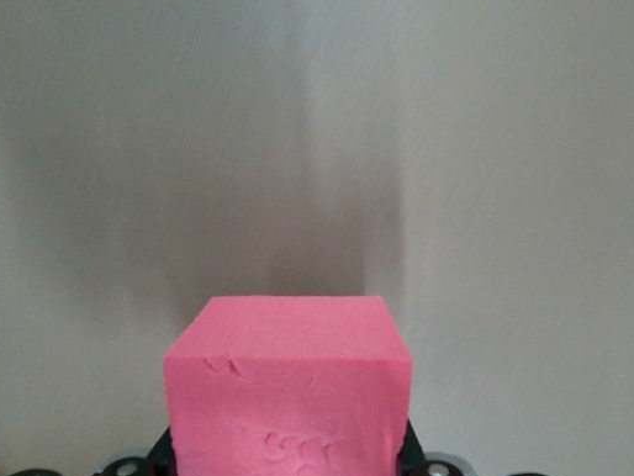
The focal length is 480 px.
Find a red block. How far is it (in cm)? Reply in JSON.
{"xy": [289, 389], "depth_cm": 11.4}
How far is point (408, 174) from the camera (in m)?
0.19
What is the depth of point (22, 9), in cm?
16.7
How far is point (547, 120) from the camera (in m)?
0.19
